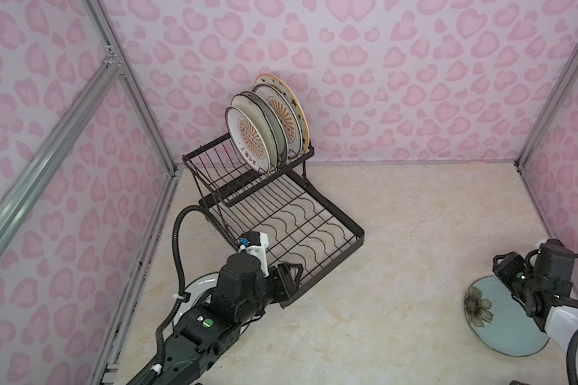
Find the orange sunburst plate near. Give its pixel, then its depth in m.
(245, 140), 0.959 m
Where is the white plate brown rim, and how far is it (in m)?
(242, 102), 0.835 m
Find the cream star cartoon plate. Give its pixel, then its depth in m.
(261, 80), 0.901 m
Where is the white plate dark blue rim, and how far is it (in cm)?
(273, 118), 82.3 cm
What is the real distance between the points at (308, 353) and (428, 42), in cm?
83.2
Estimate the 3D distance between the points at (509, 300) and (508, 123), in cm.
55.1
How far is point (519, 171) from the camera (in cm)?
123.9
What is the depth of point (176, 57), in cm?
97.9
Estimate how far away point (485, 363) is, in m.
0.835
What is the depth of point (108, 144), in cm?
95.1
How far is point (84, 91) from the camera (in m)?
0.835
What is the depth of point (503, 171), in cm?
122.7
